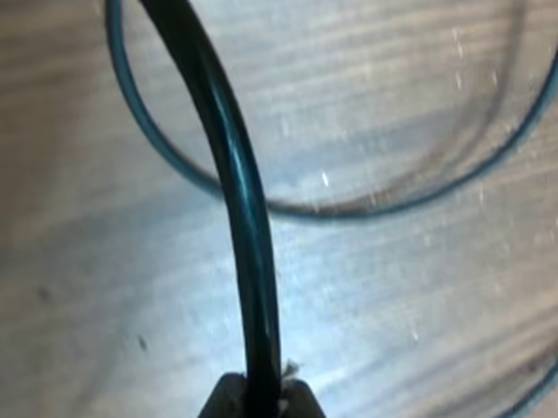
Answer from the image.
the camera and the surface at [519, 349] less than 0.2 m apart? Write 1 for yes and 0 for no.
0
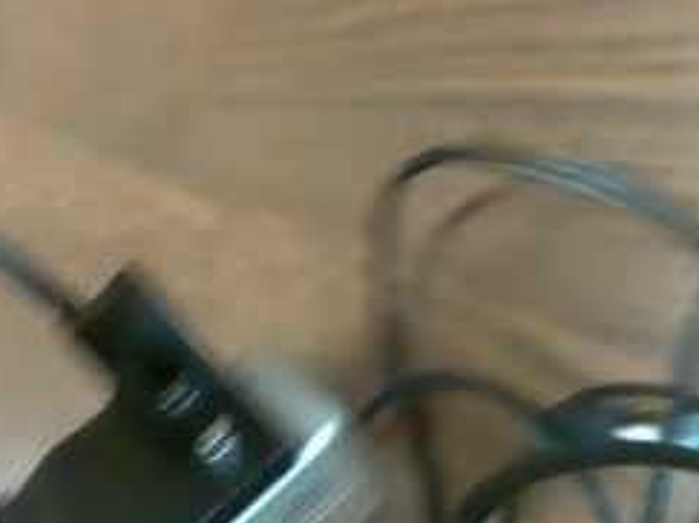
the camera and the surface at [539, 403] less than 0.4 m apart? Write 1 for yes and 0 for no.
1
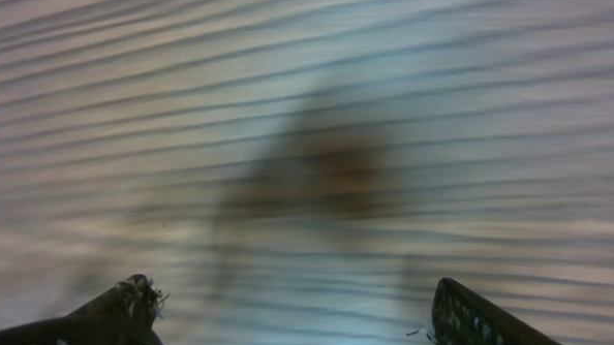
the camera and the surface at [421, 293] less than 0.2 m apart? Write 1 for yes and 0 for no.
1
